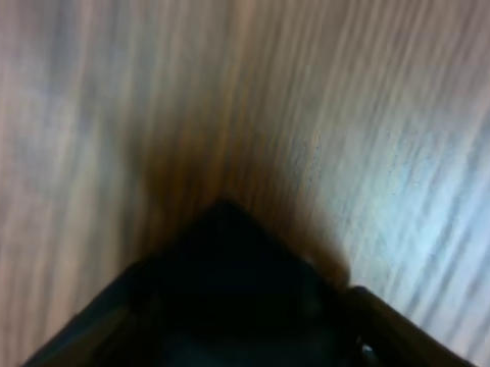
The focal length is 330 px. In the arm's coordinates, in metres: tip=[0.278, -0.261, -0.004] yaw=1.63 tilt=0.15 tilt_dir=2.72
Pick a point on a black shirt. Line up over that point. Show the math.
Black shirt: at (227, 256)
Going straight down, the gripper lands at: (252, 303)
Offset right in the picture ≈ -0.007 m
Offset up in the picture ≈ 0.016 m
Picture right, in the arm's axes = (cos(yaw), sin(yaw)) = (cos(1.63), sin(1.63)) = (-0.059, 0.998)
Picture up, in the arm's axes = (-sin(yaw), cos(yaw)) = (-0.998, -0.059)
Move = offset right * picture right + offset up * picture up = -0.007 * (-0.059, 0.998) + 0.016 * (-0.998, -0.059) = (-0.016, -0.008) m
Target = tip + move = (0.278, -0.261) + (-0.016, -0.008) = (0.262, -0.269) m
Length of the move = sqrt((-0.016)^2 + (-0.008)^2) = 0.018 m
Lined up before moving (within 0.02 m)? 0.018 < 0.02, so yes
